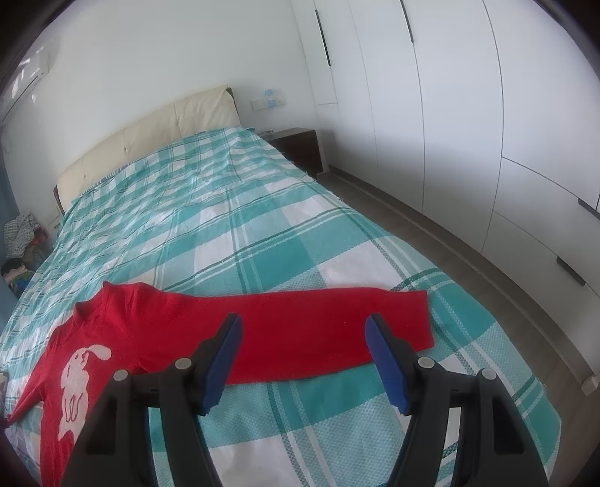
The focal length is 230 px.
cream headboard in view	yes
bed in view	yes
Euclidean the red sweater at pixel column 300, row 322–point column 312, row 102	196.5 centimeters
